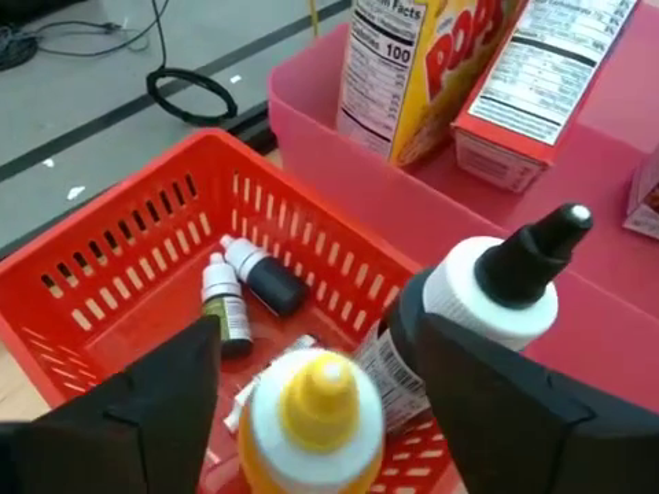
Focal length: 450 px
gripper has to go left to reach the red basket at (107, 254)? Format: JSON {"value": true}
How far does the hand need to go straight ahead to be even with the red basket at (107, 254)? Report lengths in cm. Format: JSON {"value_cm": 7.2}
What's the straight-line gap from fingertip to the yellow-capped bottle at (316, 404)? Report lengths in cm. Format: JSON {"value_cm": 3.2}
